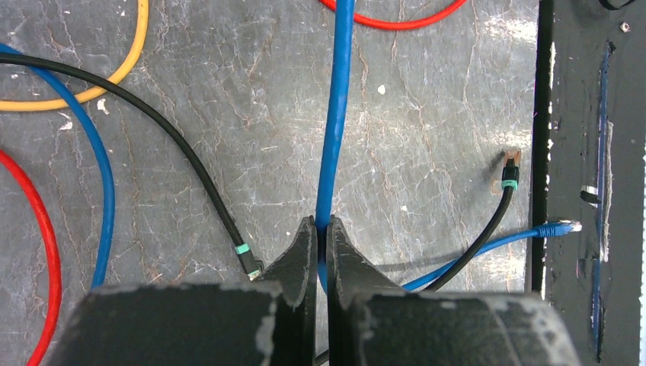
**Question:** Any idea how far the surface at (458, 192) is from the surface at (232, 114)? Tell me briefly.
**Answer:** Straight line: 0.196 metres.

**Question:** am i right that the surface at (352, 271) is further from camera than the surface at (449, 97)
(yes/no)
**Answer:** no

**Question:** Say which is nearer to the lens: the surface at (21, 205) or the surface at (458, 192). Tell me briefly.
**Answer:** Pretty sure it's the surface at (21, 205).

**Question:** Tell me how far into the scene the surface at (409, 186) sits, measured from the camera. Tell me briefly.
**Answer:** 0.273 metres.

